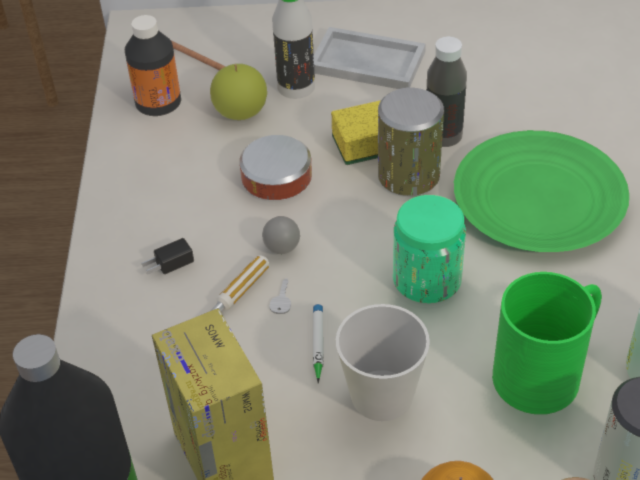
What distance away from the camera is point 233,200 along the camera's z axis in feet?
4.408

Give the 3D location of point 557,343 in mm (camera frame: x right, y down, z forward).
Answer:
(217, 95, 1041)

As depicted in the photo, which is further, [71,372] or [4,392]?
[4,392]

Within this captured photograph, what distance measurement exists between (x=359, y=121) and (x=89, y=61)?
1.773 meters

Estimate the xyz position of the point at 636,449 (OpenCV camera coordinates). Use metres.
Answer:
(0.272, 0.180, 0.980)

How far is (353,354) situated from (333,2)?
654 millimetres

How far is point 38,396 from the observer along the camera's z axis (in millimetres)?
816

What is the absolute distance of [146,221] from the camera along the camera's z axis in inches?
52.17

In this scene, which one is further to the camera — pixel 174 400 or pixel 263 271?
pixel 263 271

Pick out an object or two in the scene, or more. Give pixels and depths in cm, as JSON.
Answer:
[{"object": "cup", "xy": [382, 353], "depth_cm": 114.8}]

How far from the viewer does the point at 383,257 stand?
1274mm

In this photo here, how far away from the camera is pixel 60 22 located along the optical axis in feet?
10.199

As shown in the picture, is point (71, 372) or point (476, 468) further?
point (476, 468)

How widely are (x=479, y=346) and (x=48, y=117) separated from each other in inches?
74.93

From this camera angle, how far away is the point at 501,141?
4.499 feet

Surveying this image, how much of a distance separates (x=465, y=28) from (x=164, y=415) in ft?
2.350

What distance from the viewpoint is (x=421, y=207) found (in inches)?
46.68

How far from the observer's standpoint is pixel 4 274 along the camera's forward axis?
2486mm
